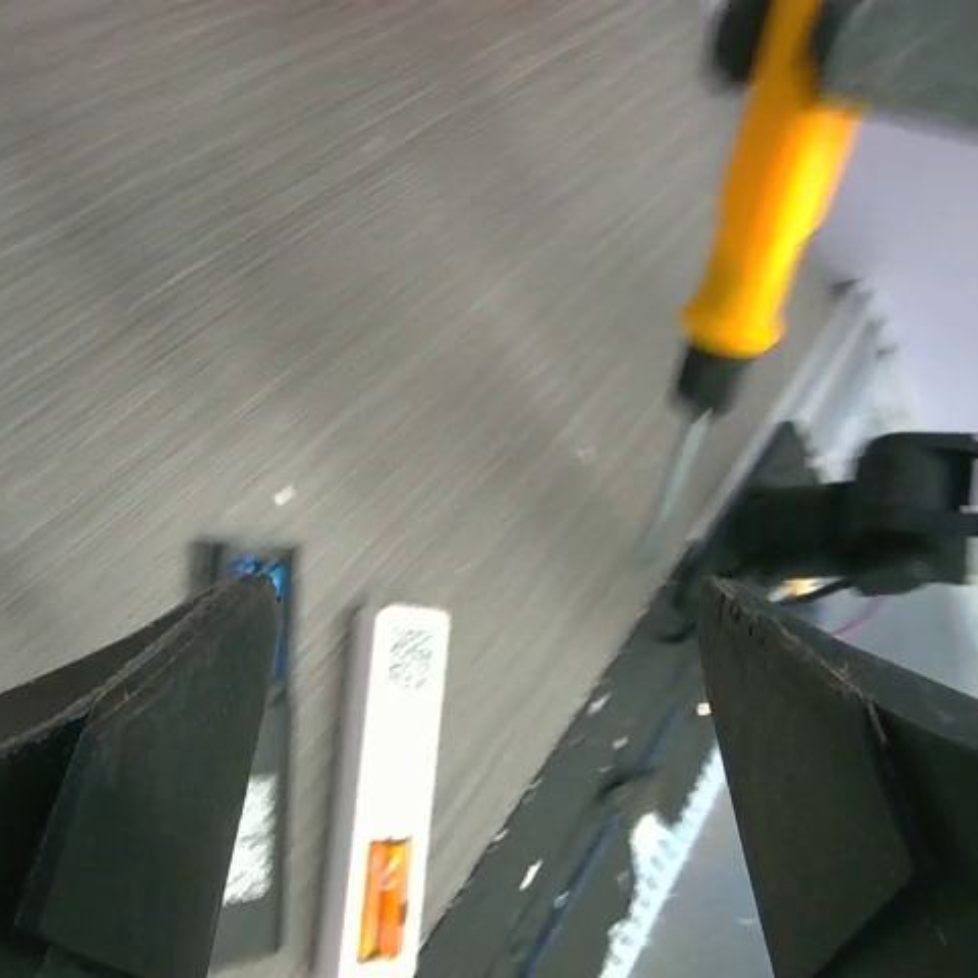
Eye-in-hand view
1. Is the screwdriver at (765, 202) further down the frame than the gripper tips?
no
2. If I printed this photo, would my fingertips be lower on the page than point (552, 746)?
no
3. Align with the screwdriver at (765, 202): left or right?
right
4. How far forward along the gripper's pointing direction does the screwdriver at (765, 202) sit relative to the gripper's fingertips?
4 centimeters
